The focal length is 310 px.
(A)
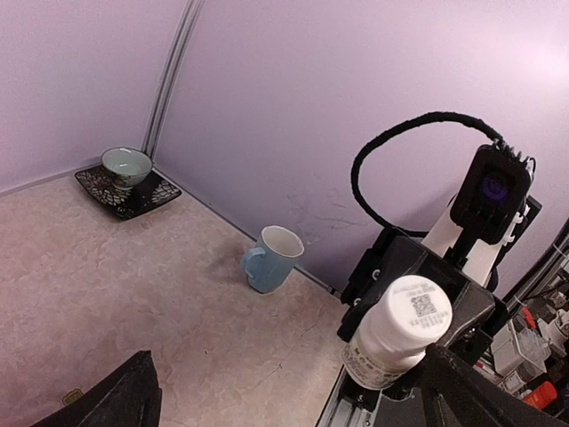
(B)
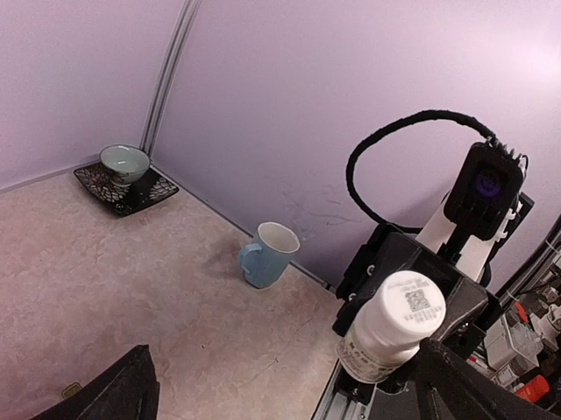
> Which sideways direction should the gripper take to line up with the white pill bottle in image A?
right
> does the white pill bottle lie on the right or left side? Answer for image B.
right
